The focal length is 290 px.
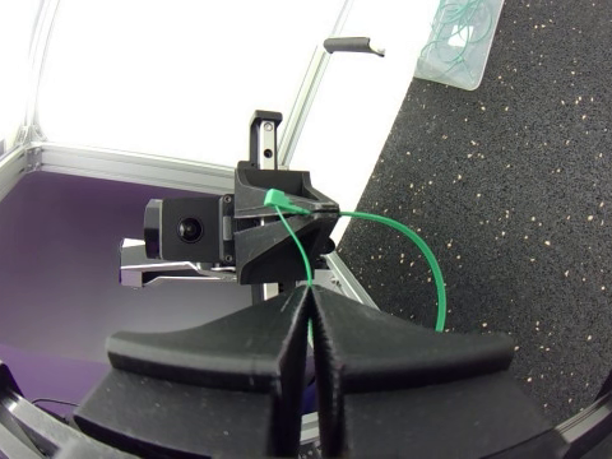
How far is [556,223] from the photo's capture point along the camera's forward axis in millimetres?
222

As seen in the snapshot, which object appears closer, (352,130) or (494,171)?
(494,171)

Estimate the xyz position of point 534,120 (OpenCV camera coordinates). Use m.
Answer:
(0.266, -0.123, 0.241)

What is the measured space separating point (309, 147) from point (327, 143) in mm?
86

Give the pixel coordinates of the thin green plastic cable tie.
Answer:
(436,270)

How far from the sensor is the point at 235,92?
2.247ft

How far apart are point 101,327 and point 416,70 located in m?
1.57

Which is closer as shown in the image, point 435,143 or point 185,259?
point 185,259

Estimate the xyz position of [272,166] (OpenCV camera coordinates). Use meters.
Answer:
(-0.023, -0.043, 0.195)

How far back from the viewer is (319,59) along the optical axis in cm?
67.7

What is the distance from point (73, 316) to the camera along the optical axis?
3.432 feet

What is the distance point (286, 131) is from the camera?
0.78m

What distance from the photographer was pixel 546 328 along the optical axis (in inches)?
8.59

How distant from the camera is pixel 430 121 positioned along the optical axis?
15.16 inches

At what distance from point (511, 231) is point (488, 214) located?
3.8 centimetres

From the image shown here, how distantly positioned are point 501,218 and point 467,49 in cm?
24.8

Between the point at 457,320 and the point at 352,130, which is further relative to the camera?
the point at 352,130

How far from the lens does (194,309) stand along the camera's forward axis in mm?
1495
